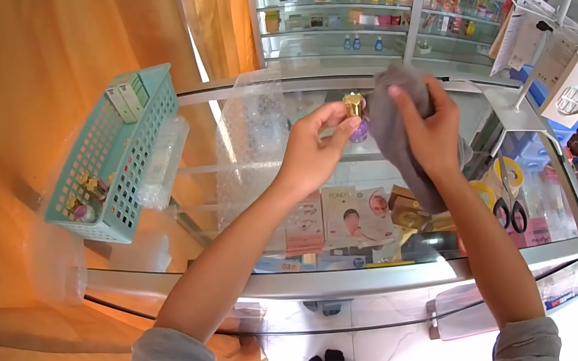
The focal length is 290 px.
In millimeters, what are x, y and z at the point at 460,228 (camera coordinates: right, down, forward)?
(191, 51, 281)

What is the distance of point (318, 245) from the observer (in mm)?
536

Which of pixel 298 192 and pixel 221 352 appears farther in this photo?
pixel 221 352

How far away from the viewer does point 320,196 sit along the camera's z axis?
57.6 centimetres

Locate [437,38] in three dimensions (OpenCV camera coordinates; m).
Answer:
(0.926, -0.938, 1.529)

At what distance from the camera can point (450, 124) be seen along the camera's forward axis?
271mm

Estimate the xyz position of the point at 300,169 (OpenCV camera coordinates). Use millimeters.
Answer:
(11, -11, 303)

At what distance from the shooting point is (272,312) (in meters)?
1.227

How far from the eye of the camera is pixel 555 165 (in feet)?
1.185

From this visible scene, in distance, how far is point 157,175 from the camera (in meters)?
0.372

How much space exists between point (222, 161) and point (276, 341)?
3.569 feet

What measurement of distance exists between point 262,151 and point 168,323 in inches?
10.26

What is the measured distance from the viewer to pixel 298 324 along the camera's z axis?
3.856 ft

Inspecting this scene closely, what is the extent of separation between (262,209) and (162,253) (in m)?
0.406

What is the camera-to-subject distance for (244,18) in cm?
145.4

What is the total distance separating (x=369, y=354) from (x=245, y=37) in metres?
1.816

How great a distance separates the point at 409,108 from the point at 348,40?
5.214ft

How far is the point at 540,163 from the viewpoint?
53.4 cm

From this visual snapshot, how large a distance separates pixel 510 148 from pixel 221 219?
637 millimetres
